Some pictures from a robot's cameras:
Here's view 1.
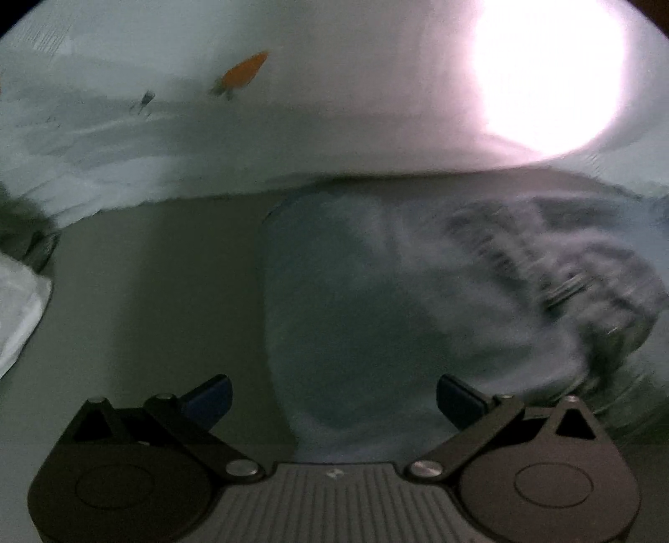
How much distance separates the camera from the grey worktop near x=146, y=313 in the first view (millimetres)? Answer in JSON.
{"value_mm": 258}
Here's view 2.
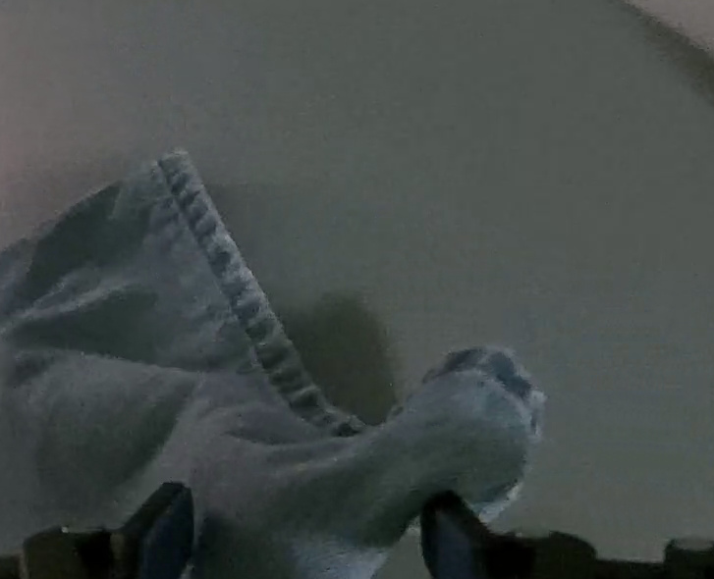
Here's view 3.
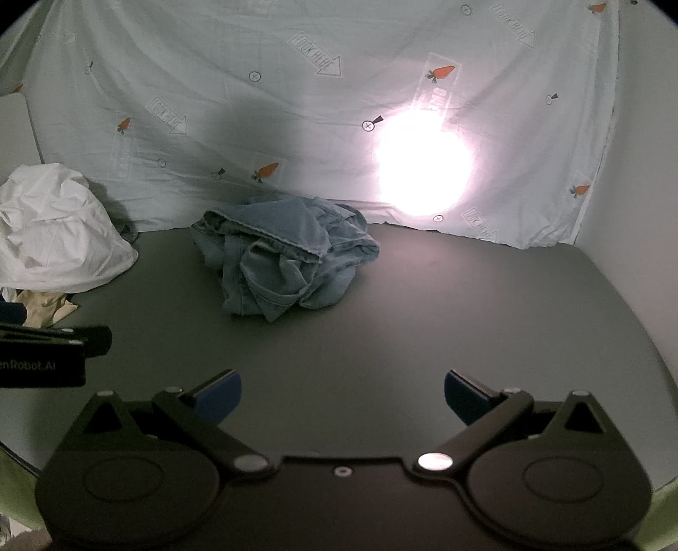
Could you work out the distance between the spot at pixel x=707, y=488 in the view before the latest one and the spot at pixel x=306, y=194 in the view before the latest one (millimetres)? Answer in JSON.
{"value_mm": 220}
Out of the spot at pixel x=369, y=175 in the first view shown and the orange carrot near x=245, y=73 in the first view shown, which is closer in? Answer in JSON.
{"value": "orange carrot near x=245, y=73 in the first view shown"}
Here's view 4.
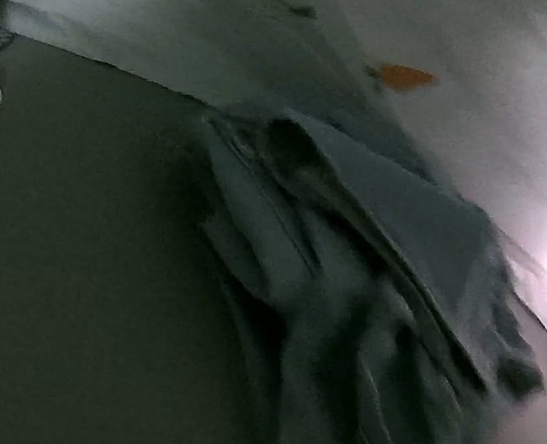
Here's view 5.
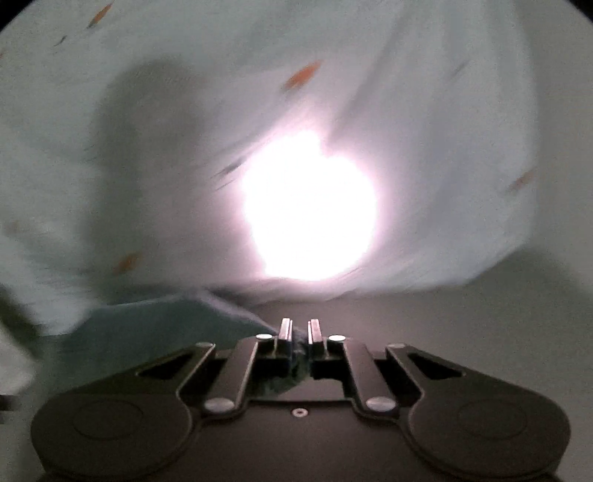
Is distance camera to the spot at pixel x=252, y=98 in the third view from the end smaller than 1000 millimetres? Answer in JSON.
{"value": true}
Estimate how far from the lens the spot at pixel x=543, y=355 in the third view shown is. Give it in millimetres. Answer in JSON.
{"value_mm": 454}
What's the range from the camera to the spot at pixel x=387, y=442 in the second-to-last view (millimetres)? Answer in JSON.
{"value_mm": 265}
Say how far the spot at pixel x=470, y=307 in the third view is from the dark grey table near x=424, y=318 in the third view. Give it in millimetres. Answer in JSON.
{"value_mm": 103}
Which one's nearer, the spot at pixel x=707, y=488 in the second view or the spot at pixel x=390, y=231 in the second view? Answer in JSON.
{"value": "spot at pixel x=707, y=488 in the second view"}
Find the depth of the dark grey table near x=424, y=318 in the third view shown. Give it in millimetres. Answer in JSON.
{"value_mm": 528}
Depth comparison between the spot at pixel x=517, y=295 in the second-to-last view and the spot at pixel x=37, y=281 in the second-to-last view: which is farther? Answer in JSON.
{"value": "spot at pixel x=517, y=295 in the second-to-last view"}
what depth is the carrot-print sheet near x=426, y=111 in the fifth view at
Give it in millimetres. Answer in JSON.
{"value_mm": 422}
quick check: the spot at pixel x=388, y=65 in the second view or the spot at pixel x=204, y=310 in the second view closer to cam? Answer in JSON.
{"value": "spot at pixel x=204, y=310 in the second view"}
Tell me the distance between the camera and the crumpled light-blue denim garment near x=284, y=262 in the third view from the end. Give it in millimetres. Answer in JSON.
{"value_mm": 525}
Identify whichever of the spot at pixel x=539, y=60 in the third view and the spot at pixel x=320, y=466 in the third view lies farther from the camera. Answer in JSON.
{"value": "spot at pixel x=539, y=60 in the third view"}
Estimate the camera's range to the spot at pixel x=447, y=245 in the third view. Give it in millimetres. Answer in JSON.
{"value_mm": 731}
